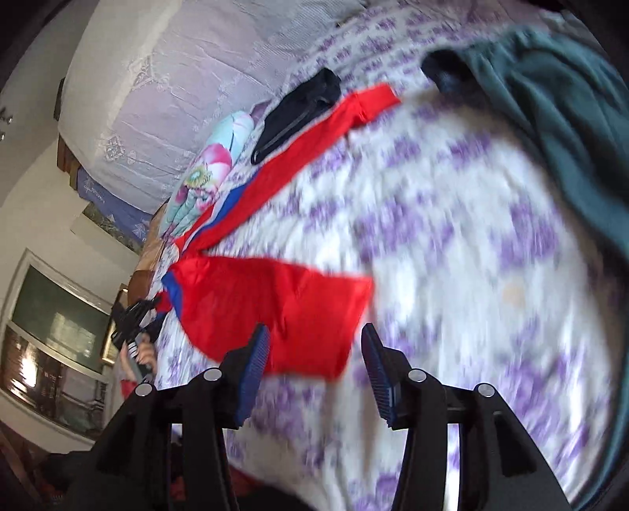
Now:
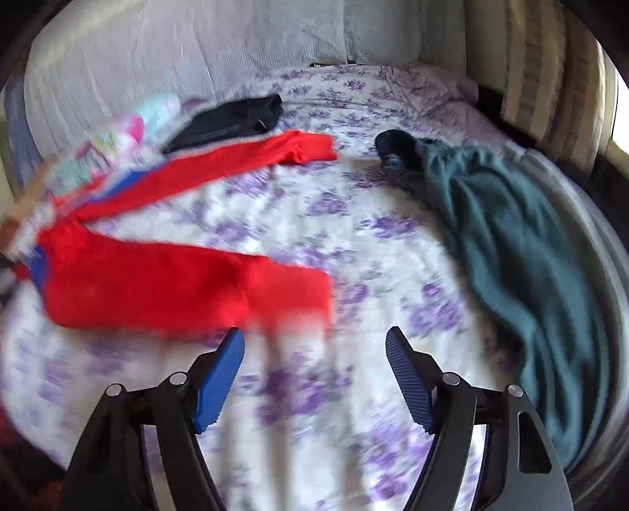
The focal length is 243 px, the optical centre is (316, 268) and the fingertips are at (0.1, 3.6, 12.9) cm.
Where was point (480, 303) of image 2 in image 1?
[580, 216]
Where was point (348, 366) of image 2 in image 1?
[436, 320]
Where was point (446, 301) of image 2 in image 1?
[539, 224]
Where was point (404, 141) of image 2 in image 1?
[447, 57]
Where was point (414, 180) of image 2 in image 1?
[475, 91]
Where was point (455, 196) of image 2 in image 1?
[516, 93]
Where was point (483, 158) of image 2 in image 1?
[525, 39]
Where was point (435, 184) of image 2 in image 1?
[491, 87]
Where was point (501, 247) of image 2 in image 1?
[585, 137]
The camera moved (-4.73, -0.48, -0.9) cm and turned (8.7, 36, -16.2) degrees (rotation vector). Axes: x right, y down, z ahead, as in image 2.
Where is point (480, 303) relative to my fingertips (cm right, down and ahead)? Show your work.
Match in image 1: (580, 216)
Lens distortion: too large to triangulate
Depth by eye ≈ 15.4 cm
Right of the camera ≈ 12.7 cm
Down from the camera ≈ 2.7 cm
Offset = (right, down, depth) − fingertips = (12.7, 2.7, 15.4) − (0.1, 3.6, 12.9) = (12.6, -0.9, 2.5) cm
Between the fingers? no
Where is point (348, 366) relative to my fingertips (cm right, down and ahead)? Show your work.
Match in image 1: (436, 320)
Lens distortion: too large to triangulate
Depth by eye ≈ 14.1 cm
Right of the camera ≈ 2.0 cm
Down from the camera ≈ 6.1 cm
Offset = (right, down, depth) − fingertips = (2.0, 6.1, 14.1) − (0.1, 3.6, 12.9) = (1.9, 2.5, 1.2) cm
Between the fingers? no
